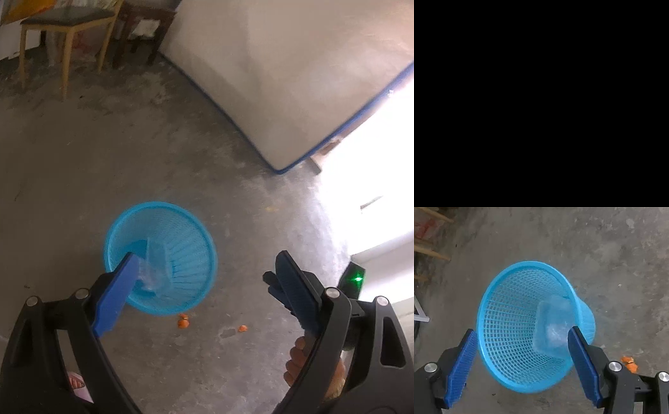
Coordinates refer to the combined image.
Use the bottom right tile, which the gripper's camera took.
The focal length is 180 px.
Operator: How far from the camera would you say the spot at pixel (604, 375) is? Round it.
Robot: about 3 inches
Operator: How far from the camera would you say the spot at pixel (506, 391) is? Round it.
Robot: about 24 inches
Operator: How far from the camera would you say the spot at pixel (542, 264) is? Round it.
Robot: about 12 inches
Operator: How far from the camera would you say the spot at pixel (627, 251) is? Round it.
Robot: about 17 inches
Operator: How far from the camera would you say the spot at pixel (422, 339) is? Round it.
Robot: about 43 inches
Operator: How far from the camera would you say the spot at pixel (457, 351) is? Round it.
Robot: about 4 inches
